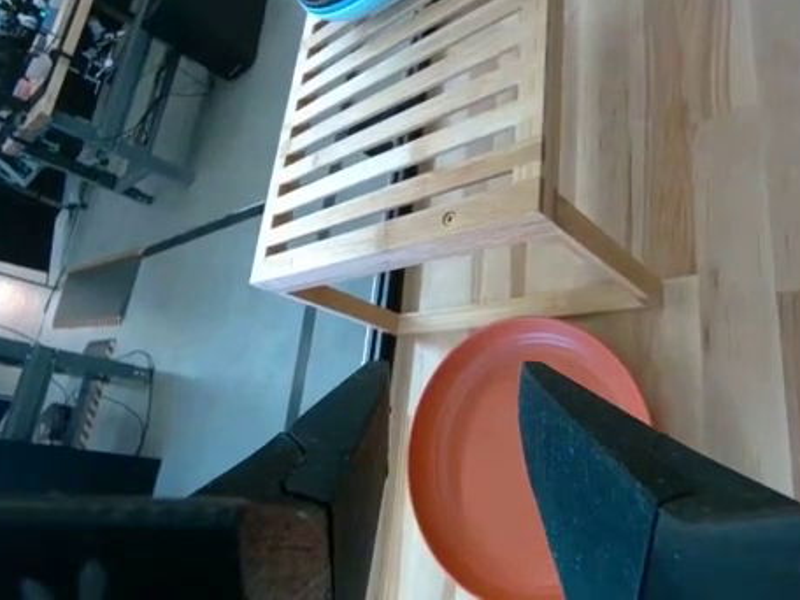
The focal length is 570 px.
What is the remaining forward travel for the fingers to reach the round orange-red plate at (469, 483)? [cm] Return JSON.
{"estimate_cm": 26.6}

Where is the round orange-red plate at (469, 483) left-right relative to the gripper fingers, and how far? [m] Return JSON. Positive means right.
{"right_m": 0.036}

